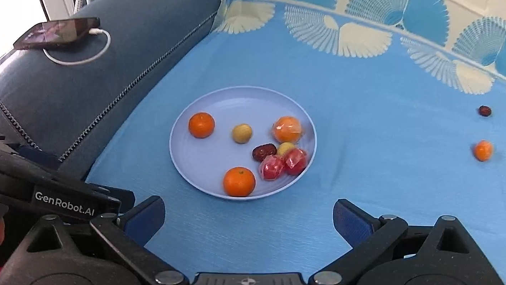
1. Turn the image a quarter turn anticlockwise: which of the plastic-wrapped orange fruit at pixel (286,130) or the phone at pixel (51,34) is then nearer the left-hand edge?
The phone
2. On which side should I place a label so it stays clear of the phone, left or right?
Right
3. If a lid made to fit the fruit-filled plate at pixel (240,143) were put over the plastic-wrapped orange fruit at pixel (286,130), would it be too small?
No
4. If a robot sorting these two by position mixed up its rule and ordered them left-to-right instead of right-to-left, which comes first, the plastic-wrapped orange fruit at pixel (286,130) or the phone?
The phone
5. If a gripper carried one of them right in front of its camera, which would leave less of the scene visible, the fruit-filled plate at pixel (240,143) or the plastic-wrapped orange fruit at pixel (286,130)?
The fruit-filled plate
